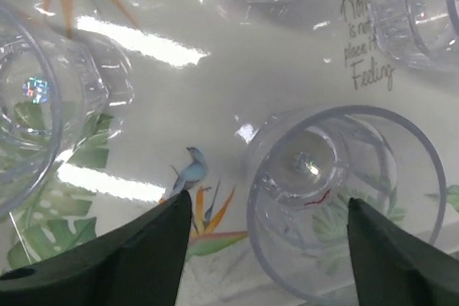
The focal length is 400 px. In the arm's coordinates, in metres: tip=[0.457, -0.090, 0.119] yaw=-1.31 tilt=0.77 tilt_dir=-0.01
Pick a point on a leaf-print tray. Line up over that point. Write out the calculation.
Leaf-print tray: at (217, 62)
Where the gripper would land: (238, 166)
Offset right in the picture: about -0.012 m
Offset up in the picture: about 0.060 m
Picture right, in the arm's axes = (cos(yaw), sin(yaw)) = (cos(-1.31), sin(-1.31)) = (0.258, -0.966)
Picture up, in the arm's axes = (-sin(yaw), cos(yaw)) = (0.966, 0.258)
Move = offset right * picture right + offset up * picture up = -0.012 * (0.258, -0.966) + 0.060 * (0.966, 0.258) = (0.055, 0.027) m
Target = tip + move = (0.457, -0.090) + (0.055, 0.027) = (0.512, -0.063) m
Length of the move = sqrt(0.055^2 + 0.027^2) = 0.061 m
Lined up before moving (within 0.02 m)? 0.061 >= 0.02, so no
